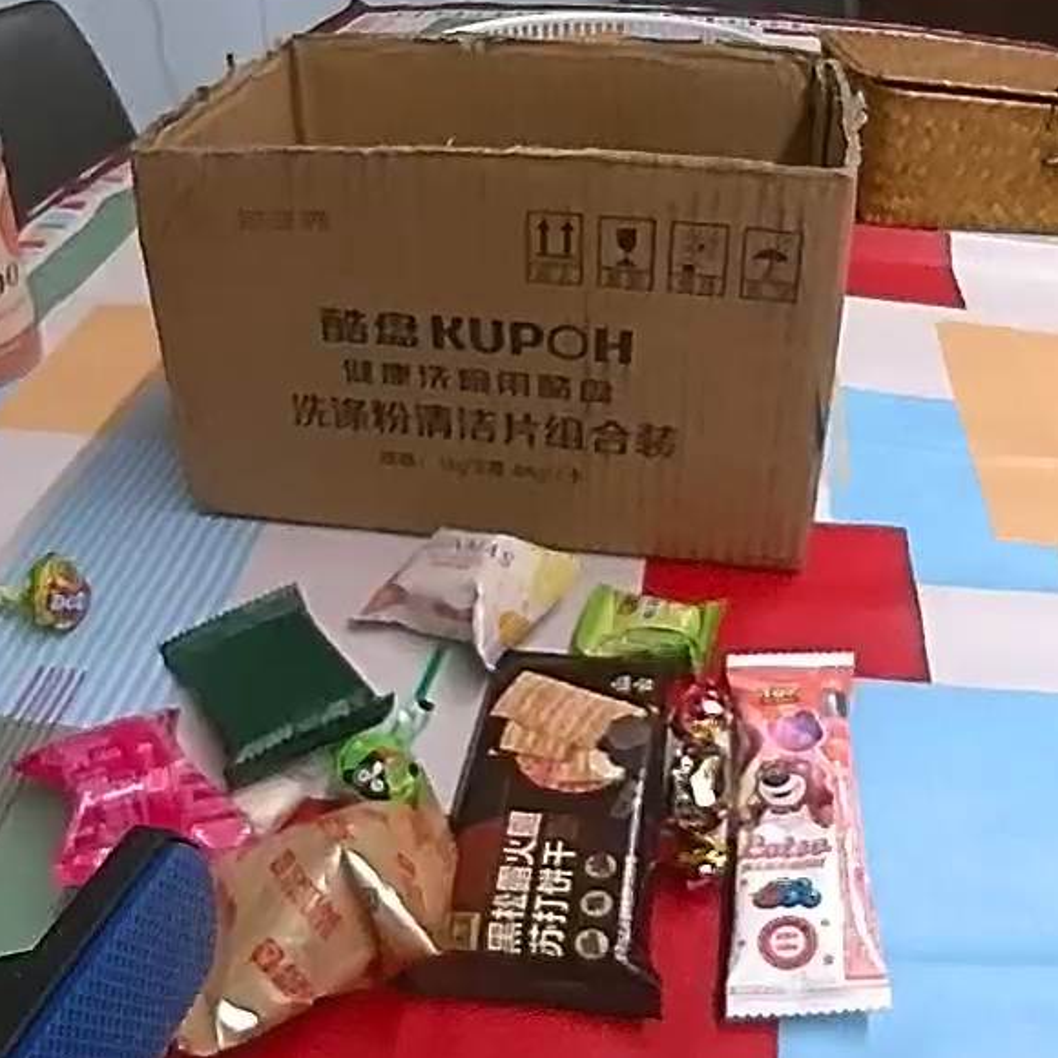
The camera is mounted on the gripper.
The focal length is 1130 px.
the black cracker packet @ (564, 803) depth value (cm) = 29
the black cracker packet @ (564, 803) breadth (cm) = 5
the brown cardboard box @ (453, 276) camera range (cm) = 34
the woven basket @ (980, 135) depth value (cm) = 65
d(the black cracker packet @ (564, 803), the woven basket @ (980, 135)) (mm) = 520
